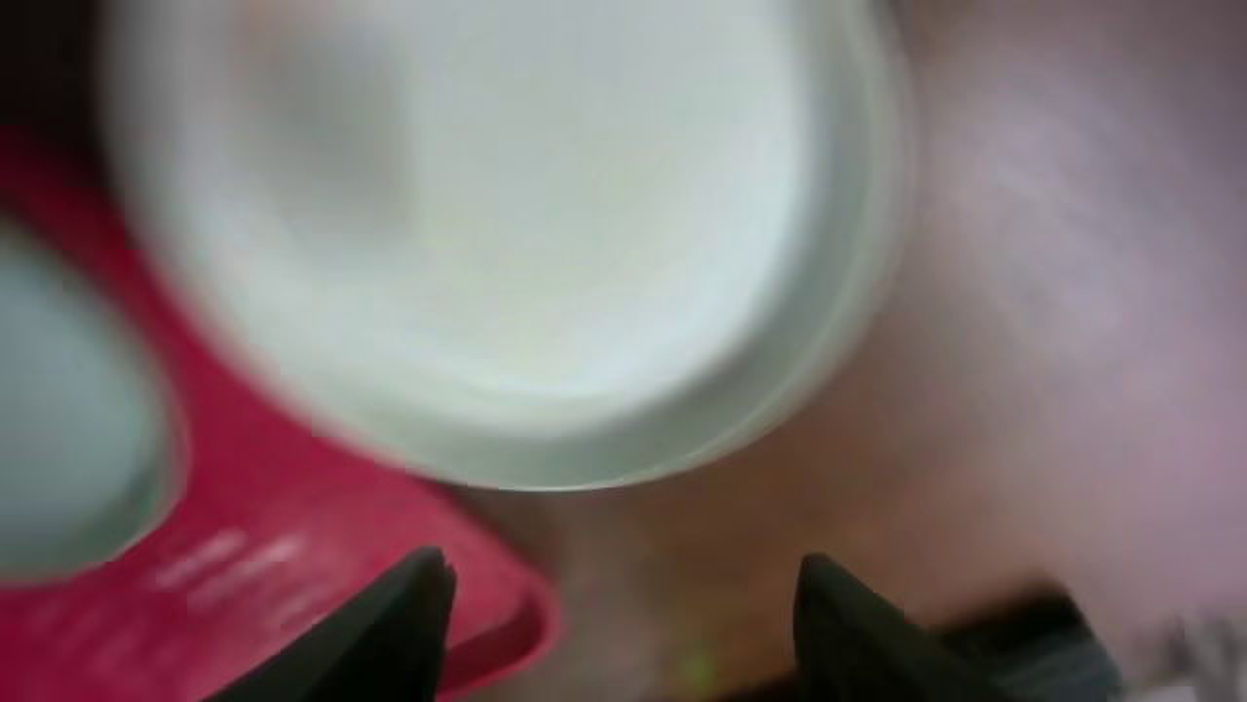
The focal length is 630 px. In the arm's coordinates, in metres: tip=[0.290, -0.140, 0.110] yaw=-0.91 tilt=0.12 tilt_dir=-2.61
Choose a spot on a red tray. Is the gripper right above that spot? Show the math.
Red tray: at (297, 519)
Going straight down, the gripper lands at: (626, 263)
Error right in the image ≈ -0.135 m
Error up in the image ≈ -0.117 m
Image right, in the arm's axes = (cos(yaw), sin(yaw)) = (cos(-0.91), sin(-0.91)) = (0.614, -0.790)
Image up, in the arm's axes = (-sin(yaw), cos(yaw)) = (0.790, 0.614)
Move = error right · image right + error up · image up = -0.135 · (0.614, -0.790) + (-0.117) · (0.790, 0.614) = (-0.175, 0.035) m
Goal = tip + move = (0.290, -0.140) + (-0.175, 0.035) = (0.115, -0.105) m
Distance to move = √((-0.175)² + 0.035²) = 0.178 m
Lined up (within 0.02 m)? 0.178 ≥ 0.02, so no
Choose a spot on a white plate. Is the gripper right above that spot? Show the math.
White plate: at (530, 262)
Going straight down, the gripper lands at: (626, 263)
Error right in the image ≈ -0.029 m
Error up in the image ≈ 0.001 m
Image right, in the arm's axes = (cos(yaw), sin(yaw)) = (cos(-0.91), sin(-0.91)) = (0.614, -0.790)
Image up, in the arm's axes = (-sin(yaw), cos(yaw)) = (0.790, 0.614)
Move = error right · image right + error up · image up = -0.029 · (0.614, -0.790) + 0.001 · (0.790, 0.614) = (-0.017, 0.024) m
Goal = tip + move = (0.290, -0.140) + (-0.017, 0.024) = (0.273, -0.116) m
Distance to move = √((-0.017)² + 0.024²) = 0.029 m
Lined up (within 0.02 m)? 0.029 ≥ 0.02, so no
